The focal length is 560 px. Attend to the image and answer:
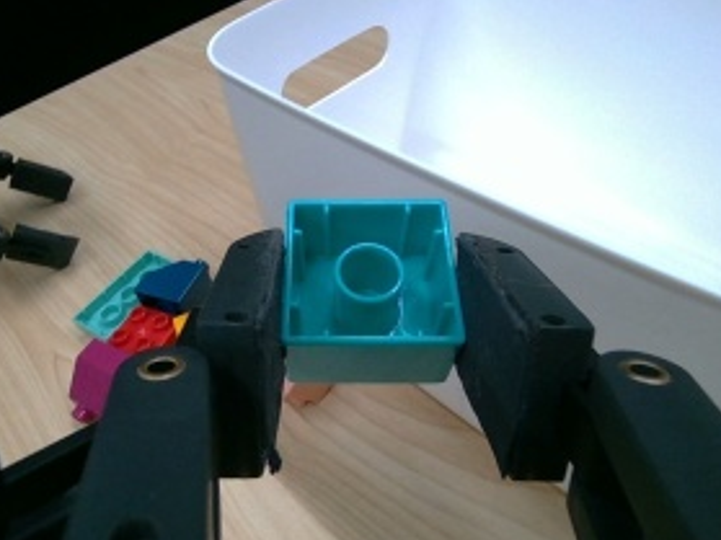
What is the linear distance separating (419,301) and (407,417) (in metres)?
0.175

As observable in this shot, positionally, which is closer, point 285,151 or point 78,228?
point 285,151

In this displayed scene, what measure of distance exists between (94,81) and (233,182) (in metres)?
0.260

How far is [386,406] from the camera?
0.278 meters

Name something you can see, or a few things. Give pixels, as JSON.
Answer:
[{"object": "teal building block", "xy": [370, 290]}]

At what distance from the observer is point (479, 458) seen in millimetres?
257

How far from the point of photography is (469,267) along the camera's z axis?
0.095 metres

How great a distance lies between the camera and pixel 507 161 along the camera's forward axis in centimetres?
37.0

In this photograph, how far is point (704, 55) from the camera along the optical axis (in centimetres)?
26.2

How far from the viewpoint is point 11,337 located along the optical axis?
0.329 m

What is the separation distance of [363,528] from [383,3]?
268mm

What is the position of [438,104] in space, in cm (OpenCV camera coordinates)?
(5.0, -10.9, 37.1)

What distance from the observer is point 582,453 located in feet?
0.245

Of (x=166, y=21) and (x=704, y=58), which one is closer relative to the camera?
(x=704, y=58)

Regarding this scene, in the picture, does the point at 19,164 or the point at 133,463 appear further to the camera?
the point at 19,164

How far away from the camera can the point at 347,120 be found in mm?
334

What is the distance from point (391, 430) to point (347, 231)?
178 mm

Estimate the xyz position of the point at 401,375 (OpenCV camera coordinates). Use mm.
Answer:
(7, 19, 104)
